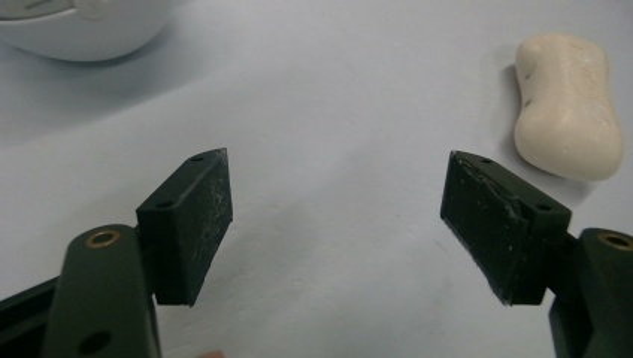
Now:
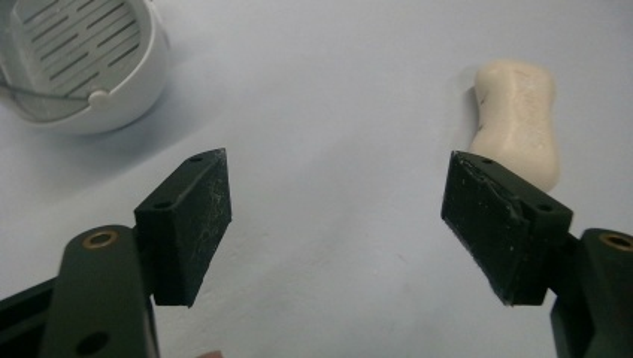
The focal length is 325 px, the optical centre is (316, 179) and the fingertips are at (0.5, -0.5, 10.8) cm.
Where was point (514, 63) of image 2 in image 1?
[565, 36]
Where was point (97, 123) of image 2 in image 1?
[83, 39]
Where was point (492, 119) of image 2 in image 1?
[542, 93]
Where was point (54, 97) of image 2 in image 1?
out of view
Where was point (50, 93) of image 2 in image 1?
out of view
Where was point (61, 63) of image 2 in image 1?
out of view
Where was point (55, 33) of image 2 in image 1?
out of view
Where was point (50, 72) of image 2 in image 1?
out of view
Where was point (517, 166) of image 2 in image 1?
[576, 143]
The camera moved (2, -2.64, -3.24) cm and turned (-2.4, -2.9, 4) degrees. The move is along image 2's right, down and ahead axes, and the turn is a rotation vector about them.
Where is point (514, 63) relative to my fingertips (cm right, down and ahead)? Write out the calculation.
Match in image 1: (565, 36)
Lens distortion: small
Without the rotation = (565, 36) rotated by (2.4, 2.9, -4) degrees = (586, -6)
Disparity in x = 586 - 514 = 72 px
Pixels from centre = 586 - 316 = 270 px
Depth = (focal length * move right - pixels from centre * move ahead) / disparity = (325 * 2 - 270 * (-3.24)) / 72 = (650 - (-874.8)) / 72 = 1524.8 / 72 = 21.2 cm
Right of the camera ≈ 13.1 cm
Down from the camera ≈ -7.6 cm
Offset = (right, down, depth) - fingertips = (13.1, -7.6, 21.2) - (0.5, -0.5, 10.8) = (12.6, -7.1, 10.4) cm
Between the fingers? no
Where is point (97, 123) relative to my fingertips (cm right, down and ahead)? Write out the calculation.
Match in image 1: (83, 39)
Lens distortion: small
Without the rotation = (83, 39) rotated by (2.4, 2.9, -4) degrees = (94, 44)
Disparity in y = 44 - 123 = -79 px
Pixels from centre = 44 - 179 = -135 px
Depth = (focal length * move down - pixels from centre * move ahead) / disparity = (325 * (-2.64) - (-135) * (-3.24)) / (-79) = (-858 - 437.4) / (-79) = -1295.4 / (-79) = 16.4 cm
Right of the camera = (x - centre x) * depth / focal length = (97 - 316) * 16.4 / 325 = -11.1 cm
Down from the camera = (y - centre y) * depth / focal length = (123 - 179) * 16.4 / 325 = -2.8 cm
Offset = (right, down, depth) - fingertips = (-11.1, -2.8, 16.4) - (0.5, -0.5, 10.8) = (-11.6, -2.3, 5.6) cm
Between the fingers? no
